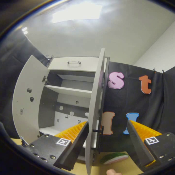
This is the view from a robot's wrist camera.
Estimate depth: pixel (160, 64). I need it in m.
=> Its depth is about 0.774 meters.
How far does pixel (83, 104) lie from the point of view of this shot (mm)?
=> 801 millimeters, roughly.
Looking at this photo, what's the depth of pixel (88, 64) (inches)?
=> About 22.2 inches from the camera.
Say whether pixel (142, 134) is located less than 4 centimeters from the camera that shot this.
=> no
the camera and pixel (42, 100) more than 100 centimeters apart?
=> no
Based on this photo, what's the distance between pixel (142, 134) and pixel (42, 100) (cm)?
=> Just about 72.0 centimeters.
